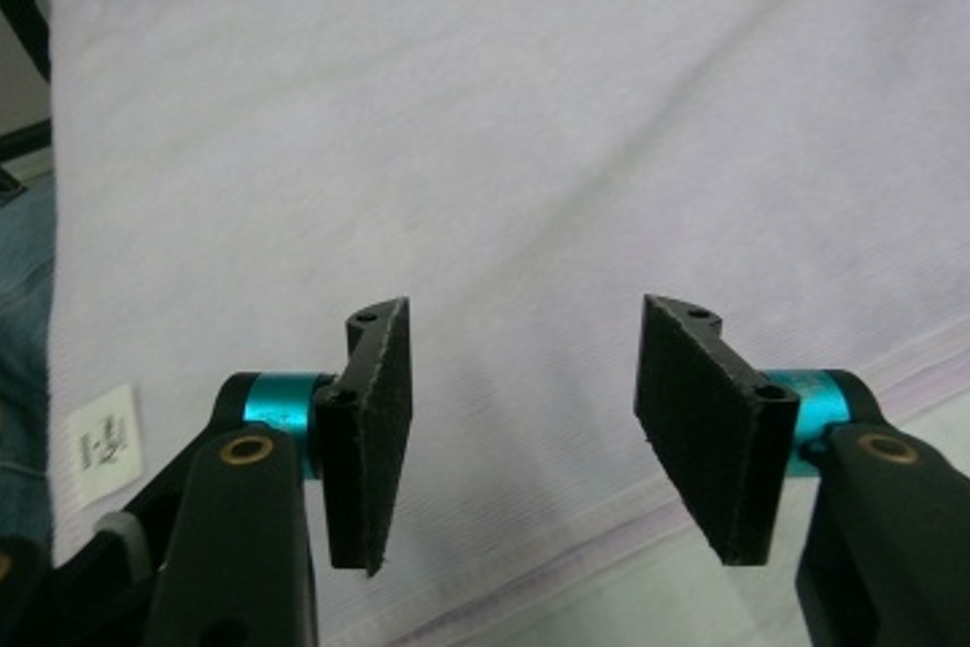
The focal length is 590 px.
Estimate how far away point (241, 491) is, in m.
0.060
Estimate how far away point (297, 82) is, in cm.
23.4
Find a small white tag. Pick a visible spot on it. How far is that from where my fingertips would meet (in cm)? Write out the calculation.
Where the fingertips would meet: at (511, 357), depth ≈ 11.2 cm
Small white tag: at (106, 435), depth ≈ 15.6 cm
Ahead = object depth - fingertip depth = 15.6 - 11.2 = 4.4 cm
Right of the fingertips ≈ -10.5 cm
Down from the fingertips ≈ 2.4 cm
Distance = √(ahead² + right² + down²) = √(4.4² + (-10.5)² + 2.4²) = 11.6 cm
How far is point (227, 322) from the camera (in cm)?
17.4
